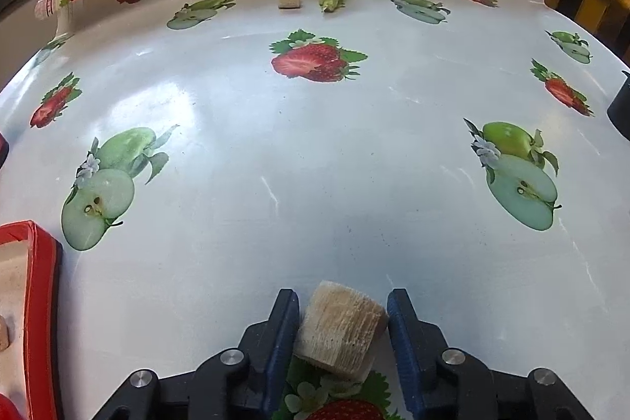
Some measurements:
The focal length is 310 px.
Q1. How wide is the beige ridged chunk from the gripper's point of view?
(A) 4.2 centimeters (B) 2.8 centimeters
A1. B

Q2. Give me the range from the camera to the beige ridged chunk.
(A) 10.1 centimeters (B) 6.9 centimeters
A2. A

